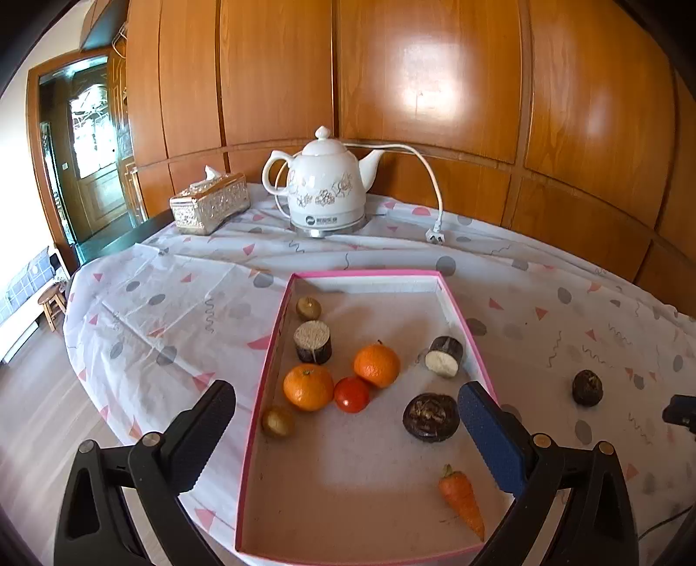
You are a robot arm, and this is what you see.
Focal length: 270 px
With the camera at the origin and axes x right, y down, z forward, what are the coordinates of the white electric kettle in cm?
(-3.2, -19.4, 42.0)
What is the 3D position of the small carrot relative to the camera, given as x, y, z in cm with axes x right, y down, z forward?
(7.5, 12.5, 14.0)
